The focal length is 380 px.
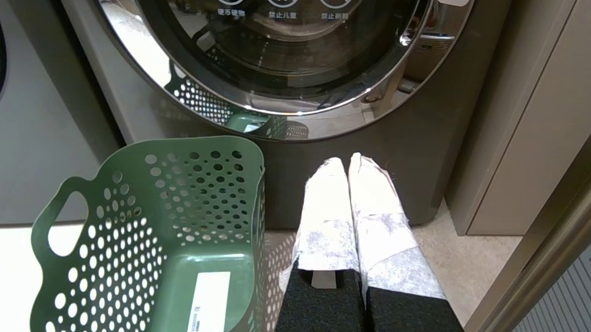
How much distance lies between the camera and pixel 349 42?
580mm

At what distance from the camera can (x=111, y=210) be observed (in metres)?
0.652

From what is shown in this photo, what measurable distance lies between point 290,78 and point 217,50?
120mm

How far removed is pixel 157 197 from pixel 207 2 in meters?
0.382

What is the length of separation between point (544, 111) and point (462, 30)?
0.219m

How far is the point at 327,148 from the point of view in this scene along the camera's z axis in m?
0.724

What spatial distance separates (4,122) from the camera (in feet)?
2.420

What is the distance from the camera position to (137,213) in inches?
28.81

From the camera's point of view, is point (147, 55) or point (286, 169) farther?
point (286, 169)

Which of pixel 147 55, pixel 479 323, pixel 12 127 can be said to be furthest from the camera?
pixel 12 127

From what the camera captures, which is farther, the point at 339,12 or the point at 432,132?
the point at 432,132

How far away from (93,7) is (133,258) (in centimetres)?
42.0

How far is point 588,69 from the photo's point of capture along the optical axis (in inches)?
22.35

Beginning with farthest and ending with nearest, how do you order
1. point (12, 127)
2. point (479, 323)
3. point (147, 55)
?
point (12, 127), point (147, 55), point (479, 323)

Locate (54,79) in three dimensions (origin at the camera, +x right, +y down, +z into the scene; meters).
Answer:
(-0.413, -0.148, 0.684)

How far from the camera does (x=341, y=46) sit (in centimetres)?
58.4

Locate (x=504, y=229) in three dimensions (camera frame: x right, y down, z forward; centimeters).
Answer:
(48.2, 14.7, 85.1)

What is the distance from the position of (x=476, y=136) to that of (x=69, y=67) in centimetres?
75.8

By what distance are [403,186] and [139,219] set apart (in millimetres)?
530

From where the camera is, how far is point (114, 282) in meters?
0.642

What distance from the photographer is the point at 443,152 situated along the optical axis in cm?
73.5

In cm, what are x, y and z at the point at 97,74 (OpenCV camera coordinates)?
(-33.7, -15.6, 67.7)

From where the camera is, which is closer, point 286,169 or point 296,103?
point 296,103
